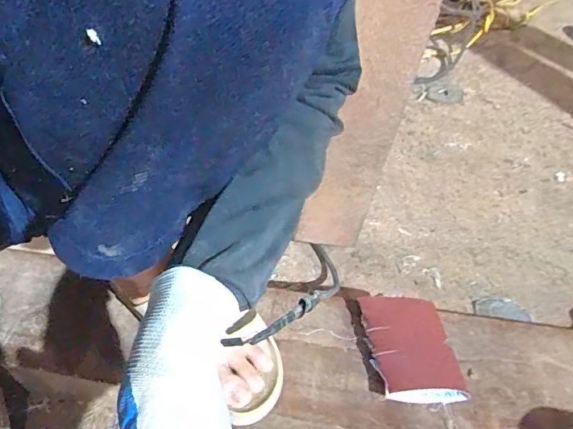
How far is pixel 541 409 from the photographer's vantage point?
43.1 centimetres

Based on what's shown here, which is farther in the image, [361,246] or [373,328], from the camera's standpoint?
[361,246]

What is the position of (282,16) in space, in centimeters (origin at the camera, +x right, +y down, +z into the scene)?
(-0.3, -7.5, 18.9)

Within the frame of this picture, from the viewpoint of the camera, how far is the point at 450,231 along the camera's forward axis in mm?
692

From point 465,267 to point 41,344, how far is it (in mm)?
513

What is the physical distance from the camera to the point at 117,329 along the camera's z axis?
446mm

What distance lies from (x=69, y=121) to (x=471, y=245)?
57.9 cm

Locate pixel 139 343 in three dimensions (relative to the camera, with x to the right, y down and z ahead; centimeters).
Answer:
(-7.2, 6.3, 21.8)

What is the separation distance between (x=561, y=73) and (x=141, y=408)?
106.2 cm

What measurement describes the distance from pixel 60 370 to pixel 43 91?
30.2 cm

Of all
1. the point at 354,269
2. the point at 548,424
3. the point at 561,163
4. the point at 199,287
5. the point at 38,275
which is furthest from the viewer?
the point at 561,163

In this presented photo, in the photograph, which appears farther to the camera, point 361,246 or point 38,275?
point 361,246

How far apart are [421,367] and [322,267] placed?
0.670 ft

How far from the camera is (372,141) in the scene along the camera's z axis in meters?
0.55

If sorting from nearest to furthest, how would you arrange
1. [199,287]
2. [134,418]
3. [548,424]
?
[134,418] → [199,287] → [548,424]

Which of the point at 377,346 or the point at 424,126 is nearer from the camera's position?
the point at 377,346

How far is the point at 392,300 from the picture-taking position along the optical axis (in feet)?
1.62

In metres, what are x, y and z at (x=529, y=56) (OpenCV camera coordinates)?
(0.472, -0.309, 1.081)

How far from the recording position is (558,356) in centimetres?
47.8

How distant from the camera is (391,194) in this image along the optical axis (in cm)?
72.9

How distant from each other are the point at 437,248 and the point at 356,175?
0.559 ft

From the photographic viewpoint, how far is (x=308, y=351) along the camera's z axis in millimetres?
448

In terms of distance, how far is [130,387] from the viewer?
0.20 m
